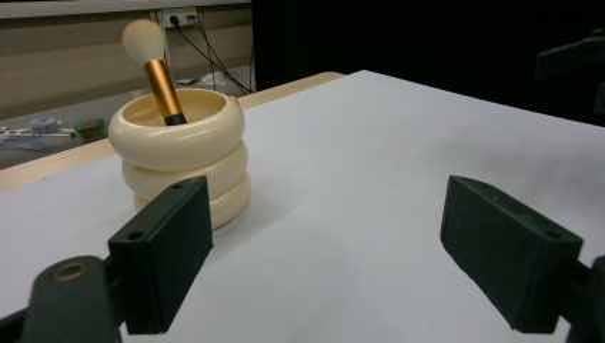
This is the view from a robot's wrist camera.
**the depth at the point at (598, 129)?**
Depth: 17.7 in.

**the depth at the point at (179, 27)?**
That's 58.4 in.

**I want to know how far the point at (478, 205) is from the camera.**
3.3 in or so.

